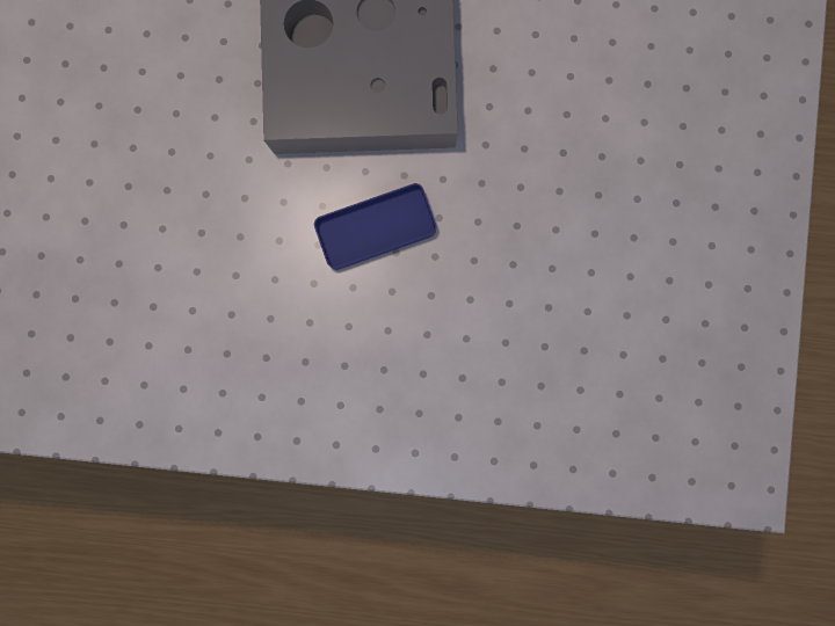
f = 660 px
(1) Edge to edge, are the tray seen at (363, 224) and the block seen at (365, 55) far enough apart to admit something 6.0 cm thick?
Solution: nope
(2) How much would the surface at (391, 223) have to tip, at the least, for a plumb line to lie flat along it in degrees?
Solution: 90°
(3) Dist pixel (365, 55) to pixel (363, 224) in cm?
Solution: 14.4 cm
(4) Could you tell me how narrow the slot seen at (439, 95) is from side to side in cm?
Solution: 1.3 cm
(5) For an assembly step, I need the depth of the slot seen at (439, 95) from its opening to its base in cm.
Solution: 1.6 cm
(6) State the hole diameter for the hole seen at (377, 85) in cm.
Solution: 1.3 cm
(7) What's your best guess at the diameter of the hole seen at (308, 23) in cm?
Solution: 4.2 cm
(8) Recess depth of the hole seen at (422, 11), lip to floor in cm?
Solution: 0.5 cm
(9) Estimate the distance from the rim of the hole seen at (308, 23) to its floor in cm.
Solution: 2.7 cm
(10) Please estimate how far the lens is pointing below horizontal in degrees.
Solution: 88°
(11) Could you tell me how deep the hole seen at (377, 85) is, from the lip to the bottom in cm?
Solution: 0.4 cm
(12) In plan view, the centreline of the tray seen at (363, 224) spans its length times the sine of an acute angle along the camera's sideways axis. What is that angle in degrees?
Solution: 71°
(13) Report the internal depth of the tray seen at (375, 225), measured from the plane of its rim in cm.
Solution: 1.2 cm
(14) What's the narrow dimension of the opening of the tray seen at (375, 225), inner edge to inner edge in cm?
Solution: 4.6 cm
